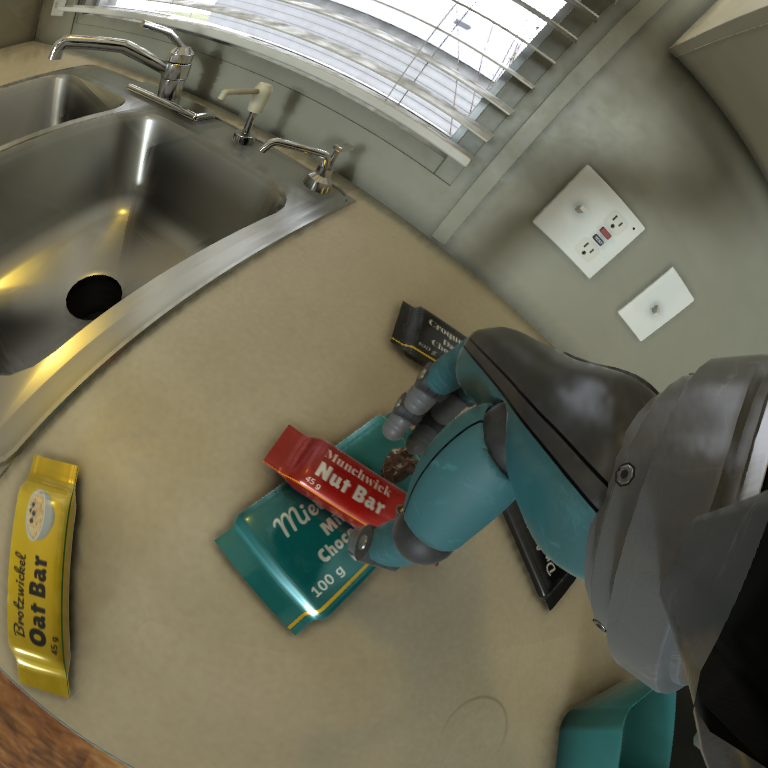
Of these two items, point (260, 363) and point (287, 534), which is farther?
point (260, 363)

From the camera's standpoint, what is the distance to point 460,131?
407 millimetres

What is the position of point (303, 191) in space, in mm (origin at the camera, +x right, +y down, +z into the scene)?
(-102, -245, 390)

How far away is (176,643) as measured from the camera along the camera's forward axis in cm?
12.1

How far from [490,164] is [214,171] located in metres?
0.374

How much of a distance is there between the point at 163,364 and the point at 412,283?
0.947 ft

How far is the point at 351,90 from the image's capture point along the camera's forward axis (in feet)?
1.091

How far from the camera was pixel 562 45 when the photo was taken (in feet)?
0.806

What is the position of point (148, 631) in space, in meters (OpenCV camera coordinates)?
(-0.119, 0.125, 0.117)

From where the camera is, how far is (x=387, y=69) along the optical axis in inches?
12.83

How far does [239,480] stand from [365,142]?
1.578 feet

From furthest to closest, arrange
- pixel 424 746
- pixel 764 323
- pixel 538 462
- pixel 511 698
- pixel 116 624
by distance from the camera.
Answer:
pixel 764 323 → pixel 511 698 → pixel 424 746 → pixel 116 624 → pixel 538 462

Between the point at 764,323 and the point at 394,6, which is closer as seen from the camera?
the point at 394,6

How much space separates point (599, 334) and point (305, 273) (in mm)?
458

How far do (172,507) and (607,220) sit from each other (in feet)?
1.818

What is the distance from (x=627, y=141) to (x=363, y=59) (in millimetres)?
359

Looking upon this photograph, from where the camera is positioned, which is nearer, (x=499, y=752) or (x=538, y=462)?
(x=538, y=462)

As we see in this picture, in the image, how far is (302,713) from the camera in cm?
12.8

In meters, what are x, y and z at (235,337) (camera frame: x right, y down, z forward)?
(-0.108, -0.034, 0.238)

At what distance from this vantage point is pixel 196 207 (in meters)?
0.420

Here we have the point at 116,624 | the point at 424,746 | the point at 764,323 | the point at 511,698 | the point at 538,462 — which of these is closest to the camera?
the point at 538,462

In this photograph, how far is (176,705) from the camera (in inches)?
3.93

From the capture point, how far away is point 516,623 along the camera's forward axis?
226 millimetres
